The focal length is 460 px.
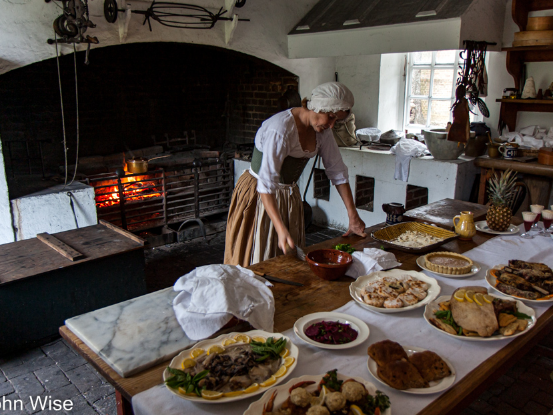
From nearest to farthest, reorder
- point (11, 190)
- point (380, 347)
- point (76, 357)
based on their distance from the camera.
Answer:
point (380, 347)
point (76, 357)
point (11, 190)

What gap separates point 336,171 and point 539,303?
1.36m

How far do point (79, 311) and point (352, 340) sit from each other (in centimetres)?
240

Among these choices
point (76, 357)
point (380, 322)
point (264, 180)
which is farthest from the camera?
point (76, 357)

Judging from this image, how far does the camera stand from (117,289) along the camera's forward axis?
3456 mm

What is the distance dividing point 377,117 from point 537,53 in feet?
5.97

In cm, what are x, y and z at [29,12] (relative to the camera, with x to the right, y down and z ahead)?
(-186, -147, 349)

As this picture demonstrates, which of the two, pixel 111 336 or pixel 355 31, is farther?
pixel 355 31

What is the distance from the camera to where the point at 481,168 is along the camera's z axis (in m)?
4.54

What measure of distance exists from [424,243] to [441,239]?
0.47 ft

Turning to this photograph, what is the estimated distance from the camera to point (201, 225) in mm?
5185

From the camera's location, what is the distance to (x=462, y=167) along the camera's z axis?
446 centimetres

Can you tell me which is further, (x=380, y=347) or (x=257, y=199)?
(x=257, y=199)

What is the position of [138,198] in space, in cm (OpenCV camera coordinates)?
(-150, -10, 500)

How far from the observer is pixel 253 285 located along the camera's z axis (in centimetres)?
184

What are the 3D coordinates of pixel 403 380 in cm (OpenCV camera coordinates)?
(37, 50, 133)

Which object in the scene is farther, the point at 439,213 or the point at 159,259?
the point at 159,259

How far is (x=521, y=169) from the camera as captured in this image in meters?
4.25

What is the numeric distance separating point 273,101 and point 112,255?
10.5 feet

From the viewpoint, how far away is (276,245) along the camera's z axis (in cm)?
287

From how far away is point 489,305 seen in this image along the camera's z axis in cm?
167

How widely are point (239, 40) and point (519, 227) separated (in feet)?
10.9

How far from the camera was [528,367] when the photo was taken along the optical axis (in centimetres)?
287
